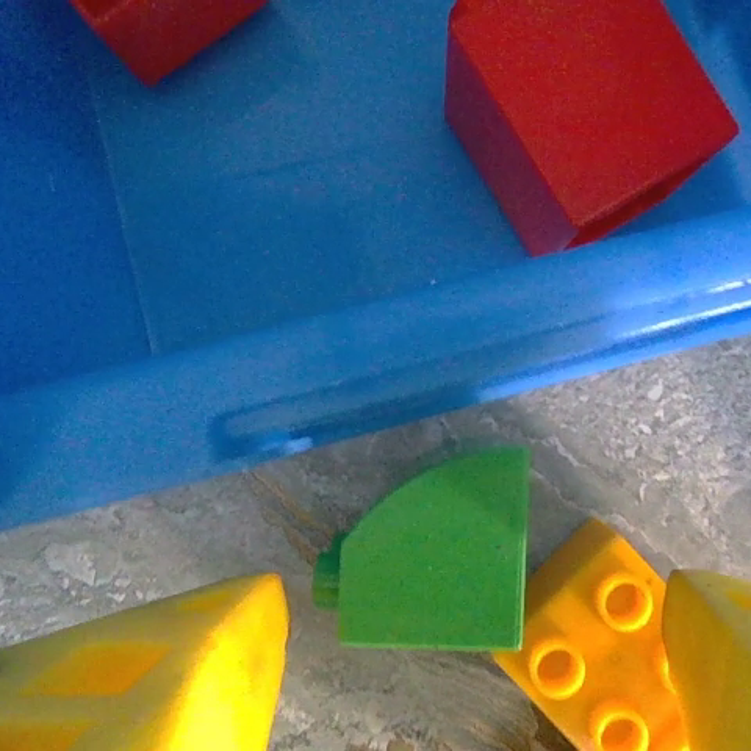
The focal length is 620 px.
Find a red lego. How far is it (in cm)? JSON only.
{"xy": [582, 110], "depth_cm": 9.5}
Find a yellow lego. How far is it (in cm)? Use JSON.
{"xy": [598, 626], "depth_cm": 10.6}
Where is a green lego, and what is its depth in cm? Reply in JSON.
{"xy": [434, 556], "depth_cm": 9.5}
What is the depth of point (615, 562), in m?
0.108
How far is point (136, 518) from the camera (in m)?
0.123
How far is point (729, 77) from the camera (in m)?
0.127
